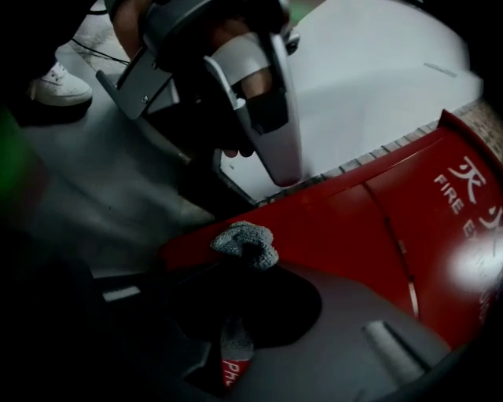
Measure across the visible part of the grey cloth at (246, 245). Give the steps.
Real size ≈ 3.4 cm
Endpoints: (240, 260), (256, 225)
Size in the image = √((256 − 240)² + (260 − 225)²) = 38 px
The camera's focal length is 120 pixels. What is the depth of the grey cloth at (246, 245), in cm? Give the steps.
Distance = focal length × real size / size in the image = 120 × 3.4 / 38 = 10.7 cm
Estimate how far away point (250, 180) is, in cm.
34.0
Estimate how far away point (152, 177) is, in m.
0.264
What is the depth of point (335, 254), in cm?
7.7
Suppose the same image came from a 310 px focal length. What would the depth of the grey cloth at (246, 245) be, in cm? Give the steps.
Distance = focal length × real size / size in the image = 310 × 3.4 / 38 = 27.7 cm
